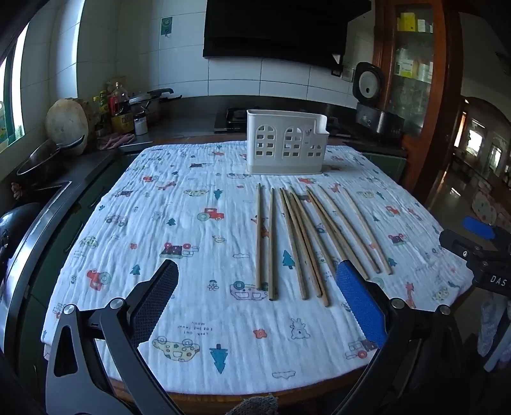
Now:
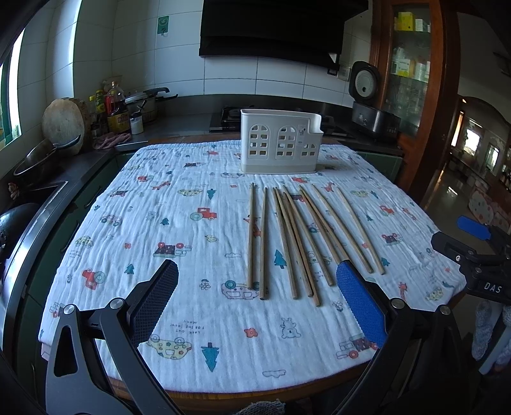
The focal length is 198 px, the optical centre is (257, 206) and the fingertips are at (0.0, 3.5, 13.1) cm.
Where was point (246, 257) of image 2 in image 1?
[254, 257]
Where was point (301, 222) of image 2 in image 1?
[309, 222]
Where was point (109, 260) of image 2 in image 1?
[114, 261]
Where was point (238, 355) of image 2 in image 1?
[247, 356]
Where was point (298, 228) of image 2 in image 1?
[305, 228]
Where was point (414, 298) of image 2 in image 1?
[421, 298]
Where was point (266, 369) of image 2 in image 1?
[276, 370]
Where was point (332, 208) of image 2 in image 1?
[339, 209]
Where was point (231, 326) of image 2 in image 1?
[240, 327]
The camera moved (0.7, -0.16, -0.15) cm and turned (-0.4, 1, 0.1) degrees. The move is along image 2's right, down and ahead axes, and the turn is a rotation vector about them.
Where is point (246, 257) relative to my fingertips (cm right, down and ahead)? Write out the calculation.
Same point in image 1: (254, 257)
Lens distortion: small
With the camera's turn undone = (254, 257) rotated by (0.4, -1, -0.1) degrees = (251, 256)
Disparity in x = 251 - 246 = 5 px, too small to triangulate
Estimated depth: about 26.5 cm
Right of the camera: about -1.6 cm
Down from the camera: about 7.0 cm
From the fingertips = (right, down, depth) - fingertips = (-1.6, 7.0, 26.5) - (0.0, 3.5, 13.1) = (-1.6, 3.5, 13.4) cm
Between the fingers? no
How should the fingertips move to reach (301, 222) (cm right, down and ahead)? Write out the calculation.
Same point in image 1: (309, 222)
Lens distortion: small
With the camera's turn undone = (309, 222) rotated by (0.4, -1, -0.1) degrees = (305, 220)
Disparity in x = 305 - 301 = 4 px, too small to triangulate
Estimated depth: about 32.0 cm
Right of the camera: about 7.3 cm
Down from the camera: about 2.6 cm
From the fingertips = (right, down, depth) - fingertips = (7.3, 2.6, 32.0) - (0.0, 3.5, 13.1) = (7.3, -0.9, 18.9) cm
Between the fingers? no
